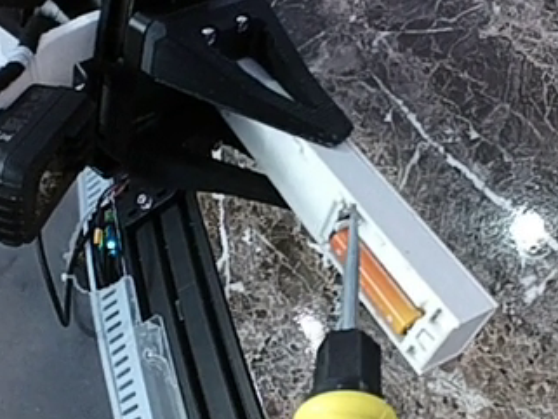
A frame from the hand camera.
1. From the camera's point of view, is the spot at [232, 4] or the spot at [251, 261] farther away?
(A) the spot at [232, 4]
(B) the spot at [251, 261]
(B) the spot at [251, 261]
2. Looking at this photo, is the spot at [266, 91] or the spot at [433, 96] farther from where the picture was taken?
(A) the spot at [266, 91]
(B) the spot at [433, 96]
(B) the spot at [433, 96]
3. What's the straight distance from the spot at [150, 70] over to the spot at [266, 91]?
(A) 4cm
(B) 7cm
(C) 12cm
(A) 4cm
